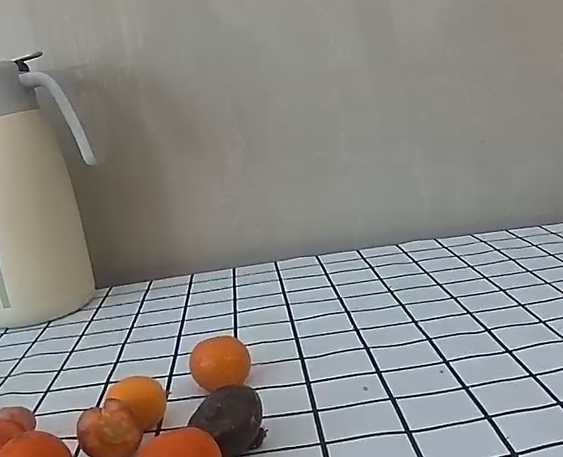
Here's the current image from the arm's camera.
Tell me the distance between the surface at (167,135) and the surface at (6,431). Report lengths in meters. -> 0.441 m
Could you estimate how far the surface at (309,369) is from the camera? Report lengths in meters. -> 0.417 m
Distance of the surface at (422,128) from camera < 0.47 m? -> no
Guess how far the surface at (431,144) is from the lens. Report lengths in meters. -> 0.725 m
